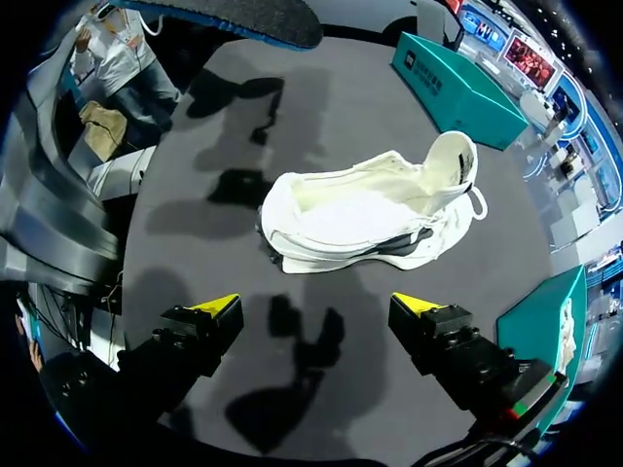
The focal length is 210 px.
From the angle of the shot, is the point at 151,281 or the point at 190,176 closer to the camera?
the point at 151,281

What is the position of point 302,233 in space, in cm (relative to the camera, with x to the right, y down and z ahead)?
(-1.1, 0.7, 16.1)

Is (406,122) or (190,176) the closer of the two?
(190,176)

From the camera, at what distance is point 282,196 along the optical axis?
14.3 cm

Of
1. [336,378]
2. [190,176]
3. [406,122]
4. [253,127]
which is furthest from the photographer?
[406,122]

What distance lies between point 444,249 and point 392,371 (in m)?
0.172

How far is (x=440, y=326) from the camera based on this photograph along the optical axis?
0.062 m

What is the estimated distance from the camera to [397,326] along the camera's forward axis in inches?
3.83

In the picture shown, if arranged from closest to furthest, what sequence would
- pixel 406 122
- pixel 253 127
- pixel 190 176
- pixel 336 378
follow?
pixel 336 378
pixel 190 176
pixel 253 127
pixel 406 122

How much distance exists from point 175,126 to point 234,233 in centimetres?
29.8

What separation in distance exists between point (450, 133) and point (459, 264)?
0.731 feet

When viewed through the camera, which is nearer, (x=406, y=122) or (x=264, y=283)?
(x=264, y=283)

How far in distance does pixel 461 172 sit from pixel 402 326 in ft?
0.428

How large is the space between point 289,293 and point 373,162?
170 mm

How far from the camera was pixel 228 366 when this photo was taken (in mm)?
189

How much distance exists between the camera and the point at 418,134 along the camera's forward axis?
36.4 centimetres

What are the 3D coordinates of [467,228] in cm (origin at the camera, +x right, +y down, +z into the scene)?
(21.6, 0.6, 23.7)

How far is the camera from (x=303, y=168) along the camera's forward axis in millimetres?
302

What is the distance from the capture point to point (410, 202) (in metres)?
0.212

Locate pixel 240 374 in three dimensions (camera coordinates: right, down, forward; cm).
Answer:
(-9.0, 18.0, 18.7)

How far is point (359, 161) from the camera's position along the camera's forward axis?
0.317 metres

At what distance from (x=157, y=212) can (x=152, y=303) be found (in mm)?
139

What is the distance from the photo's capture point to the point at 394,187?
0.207 m
